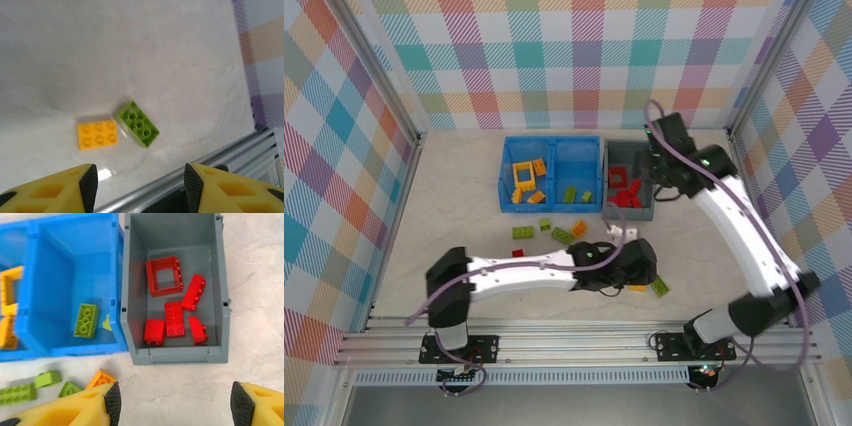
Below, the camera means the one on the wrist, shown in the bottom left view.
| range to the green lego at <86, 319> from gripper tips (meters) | 0.37 |
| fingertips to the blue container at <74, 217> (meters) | 0.38 |
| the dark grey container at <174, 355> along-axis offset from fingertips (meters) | 0.21 |
